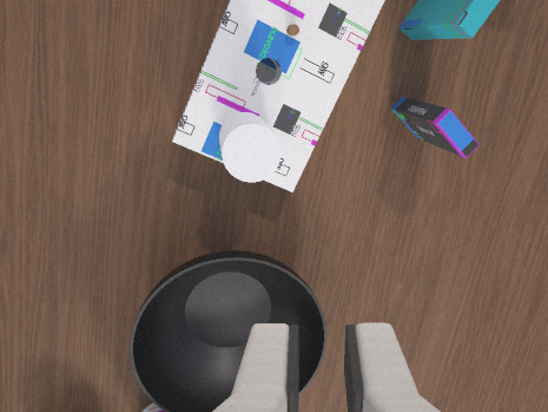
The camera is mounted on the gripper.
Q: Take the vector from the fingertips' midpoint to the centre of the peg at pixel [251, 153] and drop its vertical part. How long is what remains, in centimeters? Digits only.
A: 0.6
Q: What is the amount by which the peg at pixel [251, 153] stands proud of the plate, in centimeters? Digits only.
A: 5.3
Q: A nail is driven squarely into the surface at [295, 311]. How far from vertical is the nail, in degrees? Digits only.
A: 46
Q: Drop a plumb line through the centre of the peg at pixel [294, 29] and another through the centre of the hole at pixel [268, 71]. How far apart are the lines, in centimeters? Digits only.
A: 3.0
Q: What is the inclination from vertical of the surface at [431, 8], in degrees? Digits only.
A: 0
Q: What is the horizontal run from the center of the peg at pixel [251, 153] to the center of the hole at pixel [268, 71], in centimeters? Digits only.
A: 4.6
